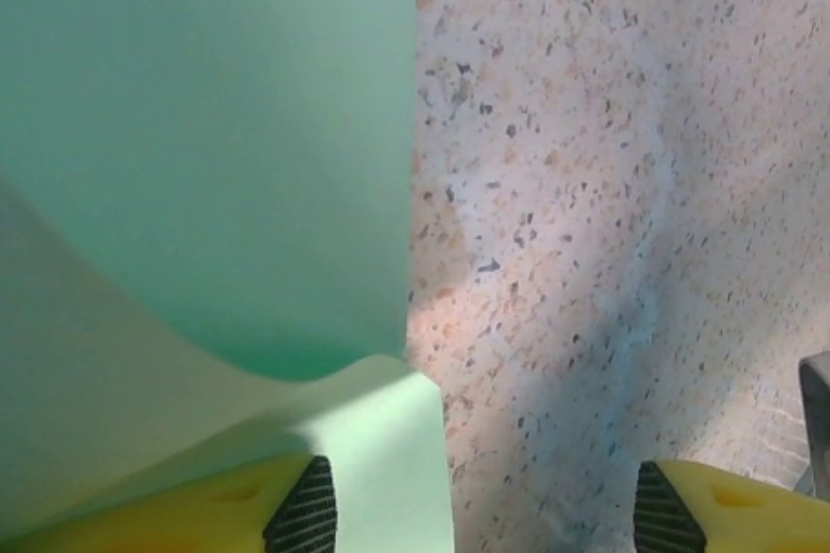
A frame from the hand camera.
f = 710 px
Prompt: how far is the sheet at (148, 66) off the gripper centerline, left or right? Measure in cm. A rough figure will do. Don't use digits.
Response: three centimetres left

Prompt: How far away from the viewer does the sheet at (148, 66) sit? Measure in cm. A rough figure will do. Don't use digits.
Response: seven centimetres

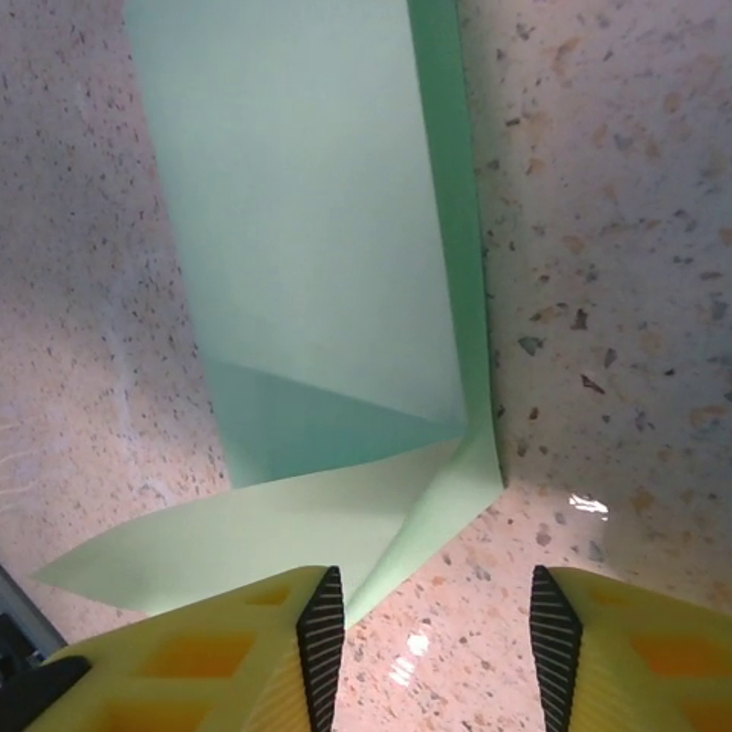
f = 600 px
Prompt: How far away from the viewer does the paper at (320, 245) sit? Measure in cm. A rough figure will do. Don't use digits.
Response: twelve centimetres

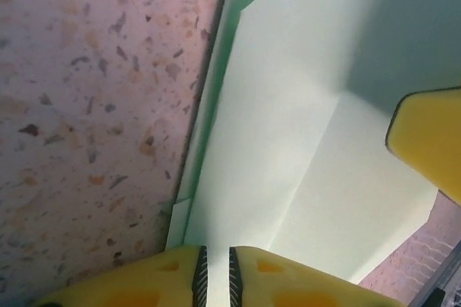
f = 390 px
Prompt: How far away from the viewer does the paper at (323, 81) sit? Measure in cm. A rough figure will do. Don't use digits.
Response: ten centimetres

